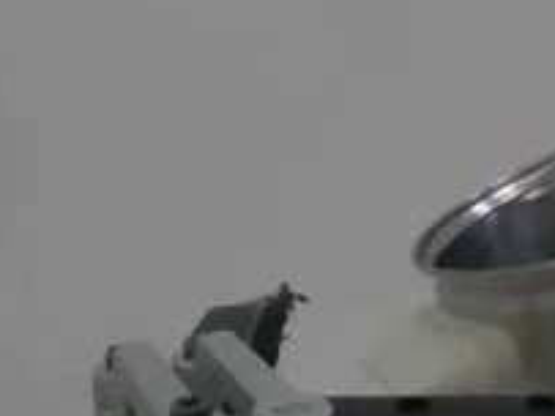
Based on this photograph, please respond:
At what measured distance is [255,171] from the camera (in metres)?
0.714

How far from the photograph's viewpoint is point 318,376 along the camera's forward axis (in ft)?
2.434

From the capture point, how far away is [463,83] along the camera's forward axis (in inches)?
28.32

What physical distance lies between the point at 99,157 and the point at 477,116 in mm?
298

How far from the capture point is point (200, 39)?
0.702 meters

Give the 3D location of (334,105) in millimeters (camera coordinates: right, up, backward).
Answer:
(47, 82, -713)

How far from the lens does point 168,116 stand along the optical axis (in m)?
0.707

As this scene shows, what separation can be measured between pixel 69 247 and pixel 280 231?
15.8 centimetres

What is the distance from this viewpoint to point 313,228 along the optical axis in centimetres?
72.6

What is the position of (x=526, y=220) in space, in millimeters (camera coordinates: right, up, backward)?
(133, -7, -469)

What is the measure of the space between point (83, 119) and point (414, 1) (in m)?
0.273

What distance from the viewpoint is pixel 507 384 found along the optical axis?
1.041 ft

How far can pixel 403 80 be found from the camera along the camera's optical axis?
2.348 ft

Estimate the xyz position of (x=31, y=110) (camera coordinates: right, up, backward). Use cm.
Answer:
(-18.1, 7.5, -70.2)

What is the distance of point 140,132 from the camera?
70.7cm
